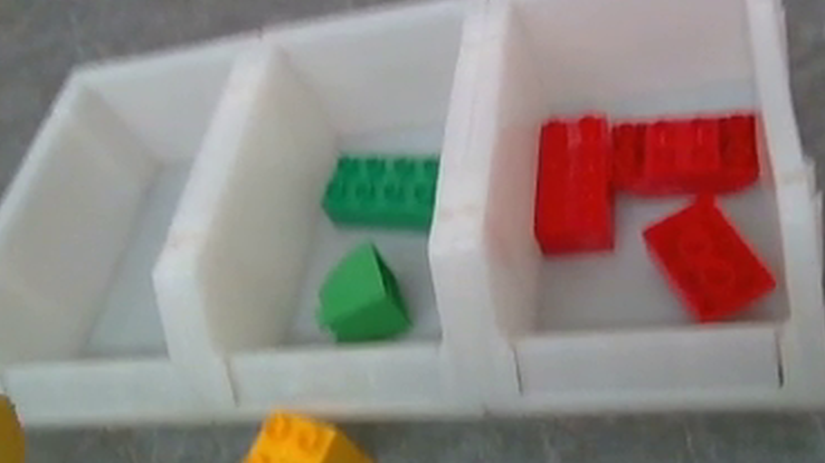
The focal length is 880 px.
To slide the green brick at pixel <376, 191> toward the red rectangular plastic brick at pixel <575, 146>, which way should I push it, left or right, from the camera's view? right
Poking the green brick at pixel <376, 191> so it drifts away from the red rectangular plastic brick at pixel <575, 146>: left or right side, as the camera sees it? right
